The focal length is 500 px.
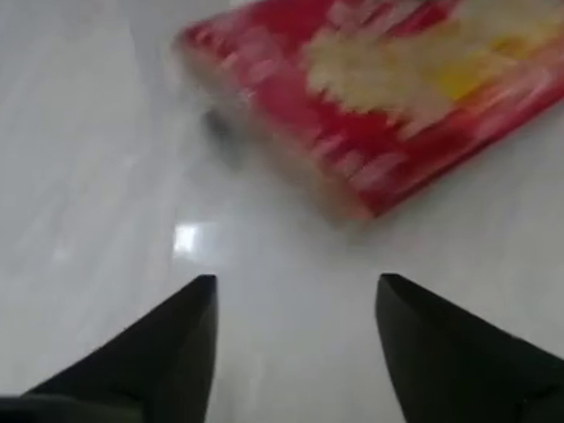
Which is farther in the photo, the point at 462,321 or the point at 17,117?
the point at 17,117

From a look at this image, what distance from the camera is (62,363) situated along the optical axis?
12.5cm

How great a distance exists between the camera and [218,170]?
0.526ft

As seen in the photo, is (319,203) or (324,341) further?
(319,203)

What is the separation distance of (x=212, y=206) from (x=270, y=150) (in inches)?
1.05

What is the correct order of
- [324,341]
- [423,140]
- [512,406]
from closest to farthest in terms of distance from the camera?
[512,406] → [324,341] → [423,140]

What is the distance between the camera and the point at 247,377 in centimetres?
12.5

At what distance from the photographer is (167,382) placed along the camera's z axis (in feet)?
0.21

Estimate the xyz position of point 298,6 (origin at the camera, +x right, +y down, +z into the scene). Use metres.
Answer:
(0.006, -0.077, 0.189)

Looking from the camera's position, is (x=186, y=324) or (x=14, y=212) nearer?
(x=186, y=324)

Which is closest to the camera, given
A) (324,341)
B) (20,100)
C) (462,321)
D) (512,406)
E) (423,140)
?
(512,406)

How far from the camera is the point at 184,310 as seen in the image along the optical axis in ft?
0.28

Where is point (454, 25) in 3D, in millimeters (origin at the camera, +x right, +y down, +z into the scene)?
(61, -67, 182)

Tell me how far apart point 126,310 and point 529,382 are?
102 mm

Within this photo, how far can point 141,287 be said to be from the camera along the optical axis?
0.14m

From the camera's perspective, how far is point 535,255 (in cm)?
14.7

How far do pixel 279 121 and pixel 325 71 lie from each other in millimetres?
28

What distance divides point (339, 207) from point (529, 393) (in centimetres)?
9.2

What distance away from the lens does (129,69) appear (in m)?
0.18

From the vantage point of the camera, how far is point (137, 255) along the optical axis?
0.14m

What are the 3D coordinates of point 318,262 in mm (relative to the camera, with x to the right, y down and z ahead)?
(10, 15, 143)

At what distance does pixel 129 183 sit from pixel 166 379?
10.3 cm

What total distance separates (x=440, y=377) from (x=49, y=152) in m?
0.14
